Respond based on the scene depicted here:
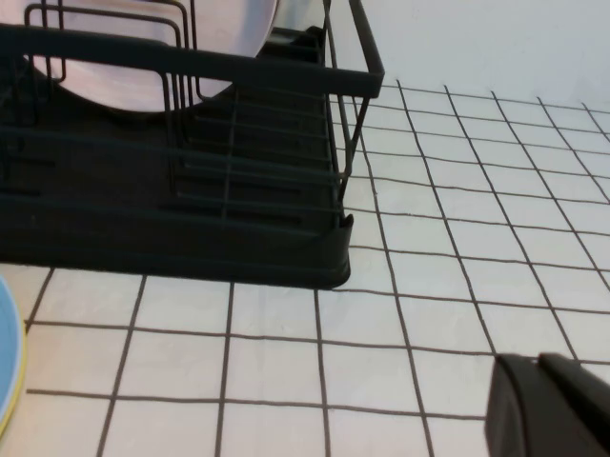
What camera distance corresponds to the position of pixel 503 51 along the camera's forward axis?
56.4cm

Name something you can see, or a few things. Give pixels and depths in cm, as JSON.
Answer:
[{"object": "rack", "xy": [191, 228], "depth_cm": 35.7}, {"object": "gridded table", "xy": [428, 268], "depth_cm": 39.7}]

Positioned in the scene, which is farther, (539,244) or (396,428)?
(539,244)

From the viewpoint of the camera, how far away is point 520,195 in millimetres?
479

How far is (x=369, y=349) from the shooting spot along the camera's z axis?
337mm

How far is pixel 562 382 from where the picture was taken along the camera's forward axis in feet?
0.325

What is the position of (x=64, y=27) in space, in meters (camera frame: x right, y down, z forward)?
(-0.168, -0.150, 0.418)

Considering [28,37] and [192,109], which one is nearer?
[28,37]

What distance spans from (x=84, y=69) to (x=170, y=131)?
95mm

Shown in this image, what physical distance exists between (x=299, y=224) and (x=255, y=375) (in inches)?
4.62

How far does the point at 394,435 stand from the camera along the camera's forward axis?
11.84 inches

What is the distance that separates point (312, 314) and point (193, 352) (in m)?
0.075

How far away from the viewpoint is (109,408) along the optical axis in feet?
0.933

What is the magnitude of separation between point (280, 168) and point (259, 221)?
0.040 meters

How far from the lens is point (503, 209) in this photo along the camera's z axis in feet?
1.510

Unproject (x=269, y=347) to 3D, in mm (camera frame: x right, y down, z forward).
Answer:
(-16, 64, 326)

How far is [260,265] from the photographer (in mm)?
356

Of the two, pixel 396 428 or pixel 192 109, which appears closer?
pixel 396 428
